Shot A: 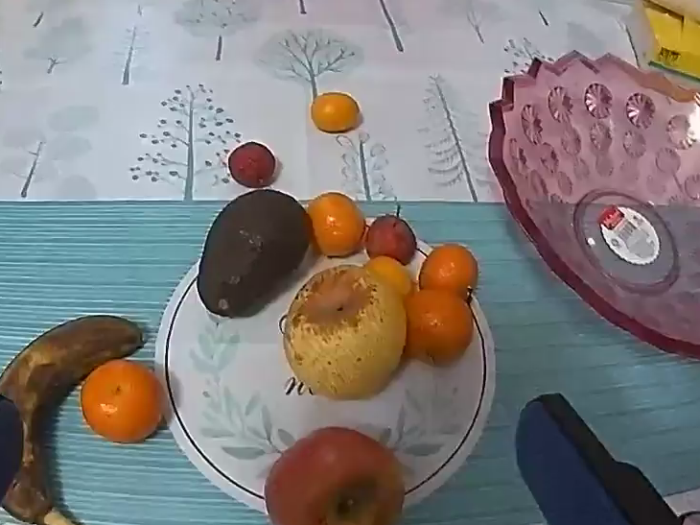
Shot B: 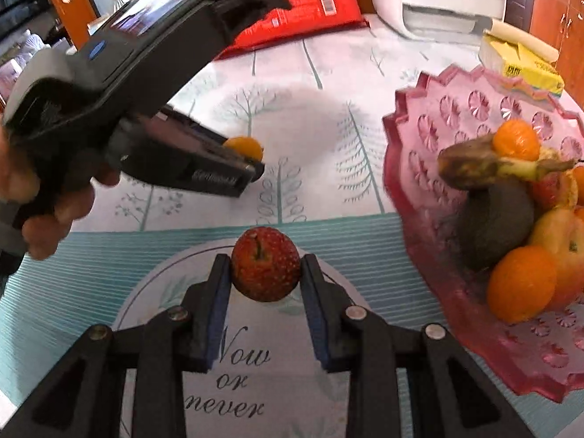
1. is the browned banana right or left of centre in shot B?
right
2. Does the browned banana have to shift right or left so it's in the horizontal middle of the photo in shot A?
right
